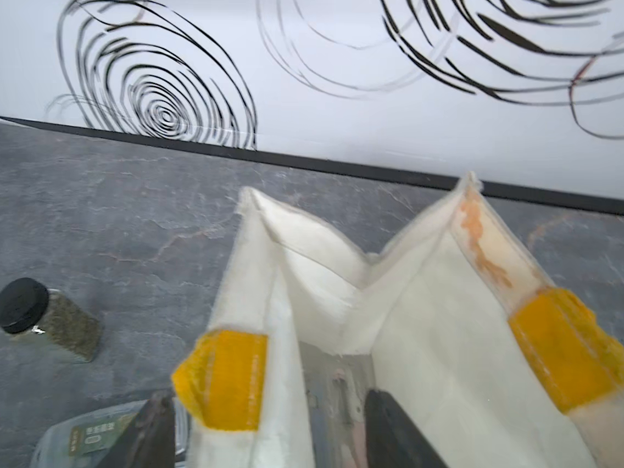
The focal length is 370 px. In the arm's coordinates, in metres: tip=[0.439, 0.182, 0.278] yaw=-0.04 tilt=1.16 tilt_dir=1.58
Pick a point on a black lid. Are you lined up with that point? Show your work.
Black lid: pixel (19, 305)
Where the gripper would land if it went straight down: (293, 462)
Gap right in the image: about -0.231 m
Gap up in the image: about 0.111 m
Image right, in the arm's axes = (cos(yaw), sin(yaw)) = (cos(-0.04), sin(-0.04)) = (0.999, -0.040)
Image up, in the arm's axes = (-sin(yaw), cos(yaw)) = (0.040, 0.999)
Move = gap right * image right + gap up * image up = -0.231 * (0.999, -0.040) + 0.111 * (0.040, 0.999) = (-0.226, 0.120) m
Target = tip + move = (0.439, 0.182) + (-0.226, 0.120) = (0.213, 0.302) m
Length of the move = sqrt((-0.226)^2 + 0.120^2) = 0.256 m
Lined up (within 0.02 m)? 0.256 >= 0.02, so no
